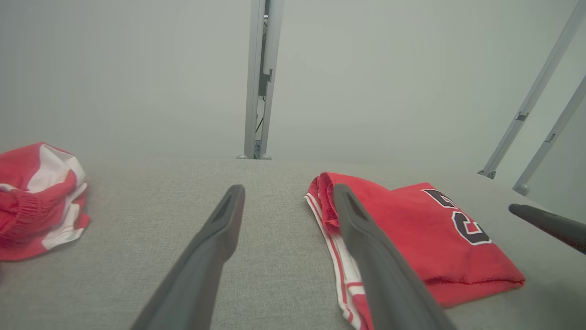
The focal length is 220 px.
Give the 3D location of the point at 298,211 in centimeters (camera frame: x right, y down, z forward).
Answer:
(0.6, 4.7, 28.9)

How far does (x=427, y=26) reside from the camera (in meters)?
0.628

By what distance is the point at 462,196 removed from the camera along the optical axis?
0.431 metres

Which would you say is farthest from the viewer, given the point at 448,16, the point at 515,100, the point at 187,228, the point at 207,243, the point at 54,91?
the point at 515,100

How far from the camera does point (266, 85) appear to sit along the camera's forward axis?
631 mm

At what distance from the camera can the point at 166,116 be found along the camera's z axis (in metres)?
0.598

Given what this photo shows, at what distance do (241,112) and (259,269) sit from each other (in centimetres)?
52.2

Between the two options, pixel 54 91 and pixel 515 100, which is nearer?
pixel 54 91

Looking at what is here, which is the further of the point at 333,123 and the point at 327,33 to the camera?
the point at 333,123

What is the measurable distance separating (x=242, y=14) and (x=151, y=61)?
24.7 centimetres

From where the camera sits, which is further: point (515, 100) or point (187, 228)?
point (515, 100)

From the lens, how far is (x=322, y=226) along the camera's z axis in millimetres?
265

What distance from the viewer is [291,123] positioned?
2.297 ft

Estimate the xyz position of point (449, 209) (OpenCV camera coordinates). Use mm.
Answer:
(189, 42, 268)

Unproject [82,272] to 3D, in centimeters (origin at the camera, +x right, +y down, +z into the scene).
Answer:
(-17.7, 8.2, 17.8)

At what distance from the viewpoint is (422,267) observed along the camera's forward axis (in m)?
0.215

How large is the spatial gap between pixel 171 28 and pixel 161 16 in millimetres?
29

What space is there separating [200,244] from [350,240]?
0.170ft

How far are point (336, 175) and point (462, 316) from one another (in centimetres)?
18.8

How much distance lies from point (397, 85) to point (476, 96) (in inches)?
12.82

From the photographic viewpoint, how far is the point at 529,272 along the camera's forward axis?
26.7 cm

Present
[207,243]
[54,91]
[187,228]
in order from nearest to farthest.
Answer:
[207,243] → [187,228] → [54,91]

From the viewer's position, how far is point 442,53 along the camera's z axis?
2.206 feet
